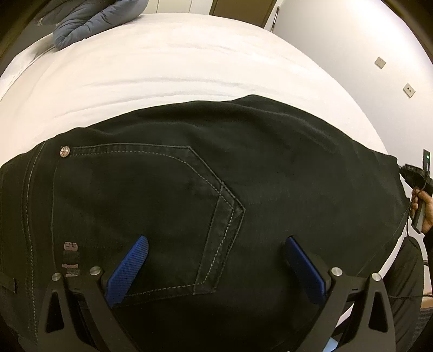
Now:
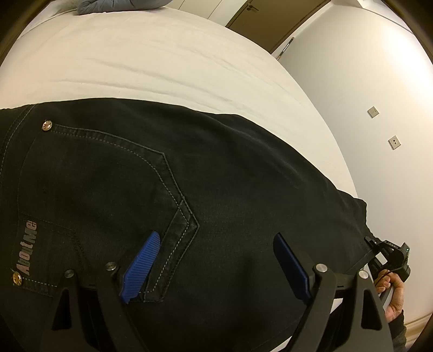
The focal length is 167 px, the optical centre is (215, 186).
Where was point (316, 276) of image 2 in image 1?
on the gripper
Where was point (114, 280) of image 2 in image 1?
on the gripper
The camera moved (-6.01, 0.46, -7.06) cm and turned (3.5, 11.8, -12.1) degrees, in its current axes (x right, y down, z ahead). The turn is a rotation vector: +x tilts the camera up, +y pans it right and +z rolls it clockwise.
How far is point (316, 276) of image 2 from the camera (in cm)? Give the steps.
In image 1: it moves with the camera, so can't triangulate
Depth ≈ 6.2 cm
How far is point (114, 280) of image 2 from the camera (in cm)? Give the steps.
In image 1: it moves with the camera, so can't triangulate
Depth ≈ 5.7 cm
